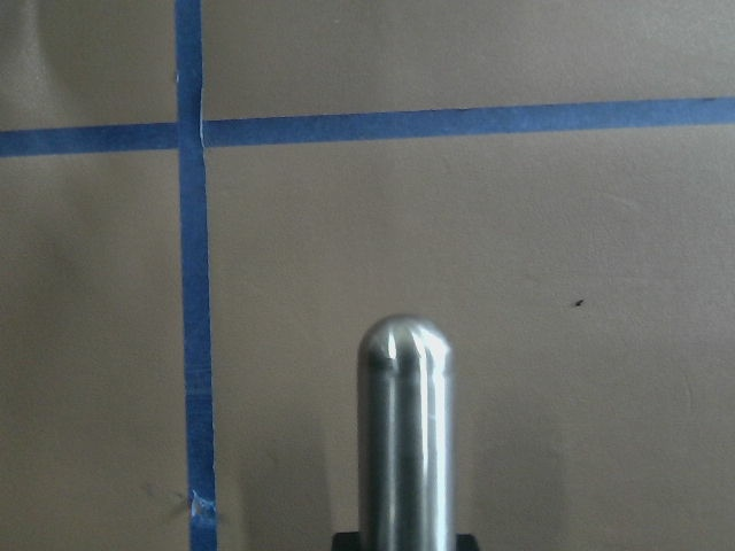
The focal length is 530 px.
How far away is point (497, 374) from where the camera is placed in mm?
188

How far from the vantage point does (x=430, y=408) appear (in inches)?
7.14

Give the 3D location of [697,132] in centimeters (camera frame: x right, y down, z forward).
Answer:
(11.8, -5.2, 19.0)

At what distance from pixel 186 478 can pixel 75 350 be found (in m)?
0.060

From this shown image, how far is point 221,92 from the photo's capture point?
0.193 m

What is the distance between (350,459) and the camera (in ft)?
0.613

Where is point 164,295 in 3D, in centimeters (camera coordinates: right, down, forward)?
(-7.2, 0.6, 19.0)

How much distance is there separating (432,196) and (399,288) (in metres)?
0.035

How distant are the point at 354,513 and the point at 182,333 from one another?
8.7 cm

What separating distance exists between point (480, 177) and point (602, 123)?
0.048 meters

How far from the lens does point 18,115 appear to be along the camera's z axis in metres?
0.194

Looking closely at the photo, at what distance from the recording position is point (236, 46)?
19.4 centimetres

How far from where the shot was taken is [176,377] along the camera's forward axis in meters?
0.189

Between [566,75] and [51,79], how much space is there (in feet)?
0.613

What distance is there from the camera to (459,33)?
0.193 metres

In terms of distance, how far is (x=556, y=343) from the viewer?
0.188m

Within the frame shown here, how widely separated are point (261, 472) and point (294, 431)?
1.8 cm

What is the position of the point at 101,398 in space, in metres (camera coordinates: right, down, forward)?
(-0.094, 0.043, 0.189)
